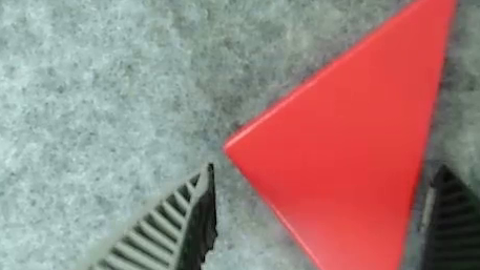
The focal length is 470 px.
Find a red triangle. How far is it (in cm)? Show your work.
Pixel: (333, 156)
Endpoints: (251, 121), (421, 158)
Apparent size = sqrt((421 - 251)**2 + (158 - 121)**2) = 174 px
Actual size ~ 4.2 cm
Distance = focal length * actual size / apparent size = 470 * 4.2 / 174 = 11.3 cm
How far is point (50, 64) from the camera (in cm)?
12.4
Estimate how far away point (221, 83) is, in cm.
12.2
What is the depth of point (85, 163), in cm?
12.9
